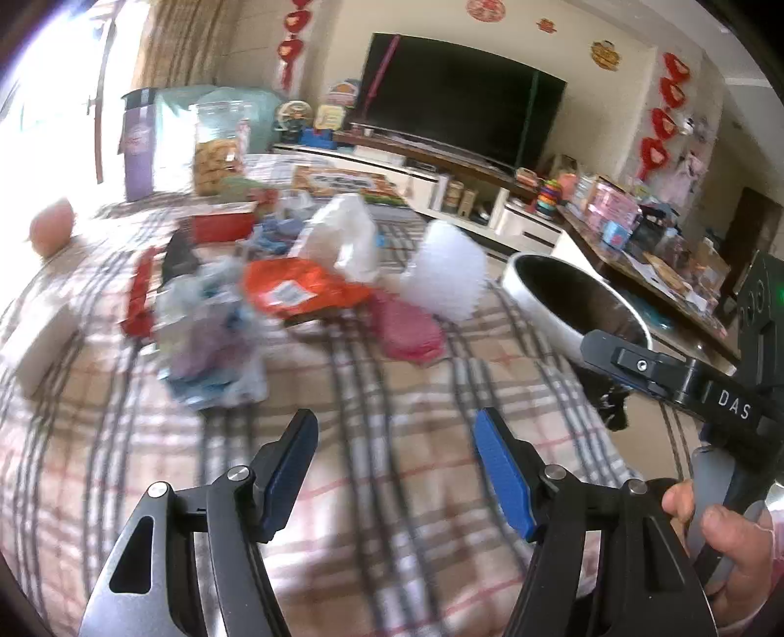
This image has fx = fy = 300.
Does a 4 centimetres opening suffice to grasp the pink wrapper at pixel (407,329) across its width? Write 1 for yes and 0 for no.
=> 0
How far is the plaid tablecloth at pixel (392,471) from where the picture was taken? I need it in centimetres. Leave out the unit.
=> 14.5
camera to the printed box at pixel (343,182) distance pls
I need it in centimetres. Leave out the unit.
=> 40.8
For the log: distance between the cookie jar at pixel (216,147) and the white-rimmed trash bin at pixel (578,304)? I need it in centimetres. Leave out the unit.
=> 57.3
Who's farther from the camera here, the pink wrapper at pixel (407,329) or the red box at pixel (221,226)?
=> red box
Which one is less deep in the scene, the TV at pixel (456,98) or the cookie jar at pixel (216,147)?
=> cookie jar
